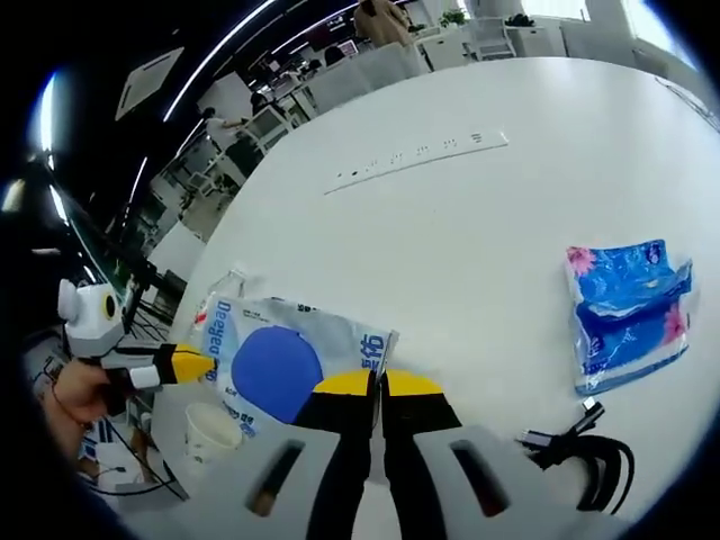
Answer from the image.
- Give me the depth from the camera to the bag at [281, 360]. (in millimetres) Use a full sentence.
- From the lens, the bag at [281, 360] is about 156 mm away.
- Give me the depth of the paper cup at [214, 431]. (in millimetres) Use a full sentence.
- From the lens, the paper cup at [214, 431] is about 201 mm away.
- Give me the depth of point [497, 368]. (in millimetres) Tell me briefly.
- From the lens, point [497, 368] is about 136 mm away.
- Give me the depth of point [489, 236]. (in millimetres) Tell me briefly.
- From the lens, point [489, 236] is about 195 mm away.
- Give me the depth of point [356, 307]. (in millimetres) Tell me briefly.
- From the lens, point [356, 307] is about 220 mm away.
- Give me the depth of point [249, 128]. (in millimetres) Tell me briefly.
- From the lens, point [249, 128] is about 2237 mm away.
